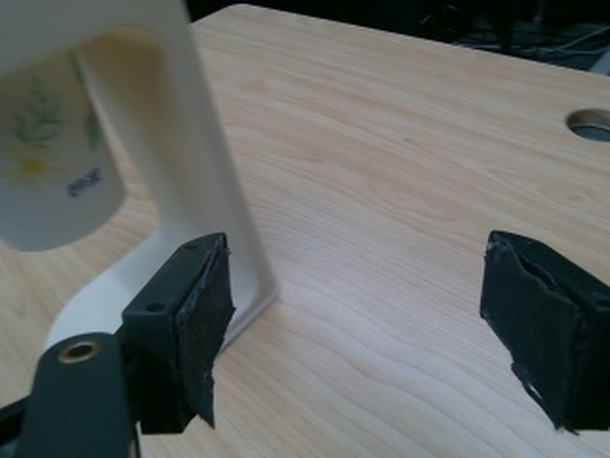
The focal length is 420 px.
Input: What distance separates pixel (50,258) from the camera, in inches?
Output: Roughly 12.3 inches.
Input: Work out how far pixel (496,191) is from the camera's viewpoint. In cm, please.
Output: Roughly 29.3 centimeters.
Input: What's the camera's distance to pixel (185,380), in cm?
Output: Roughly 7.1 centimeters.
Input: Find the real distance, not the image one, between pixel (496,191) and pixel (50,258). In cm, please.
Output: Roughly 33.0 centimeters.
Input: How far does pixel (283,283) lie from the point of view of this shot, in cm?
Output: Roughly 26.5 centimeters.
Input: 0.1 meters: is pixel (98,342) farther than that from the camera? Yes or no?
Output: No.
